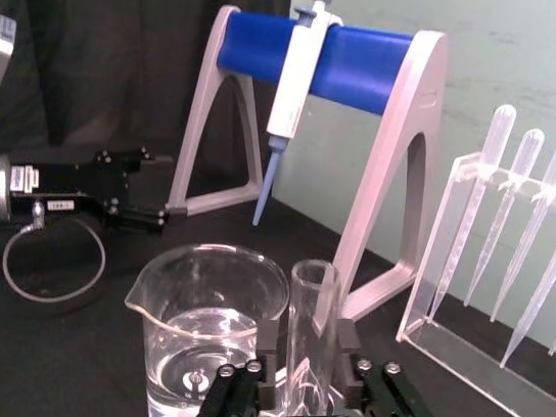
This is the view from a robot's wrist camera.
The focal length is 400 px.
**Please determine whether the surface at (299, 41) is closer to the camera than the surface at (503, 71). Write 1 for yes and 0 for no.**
1

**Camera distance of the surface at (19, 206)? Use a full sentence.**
The camera is separated from the surface at (19, 206) by 0.338 m.

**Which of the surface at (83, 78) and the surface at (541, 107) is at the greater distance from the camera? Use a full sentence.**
Comparing how far the surface at (83, 78) and the surface at (541, 107) are from the camera, the farther is the surface at (83, 78).

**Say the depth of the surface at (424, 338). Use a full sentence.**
Looking through the camera, the surface at (424, 338) is about 0.388 m away.

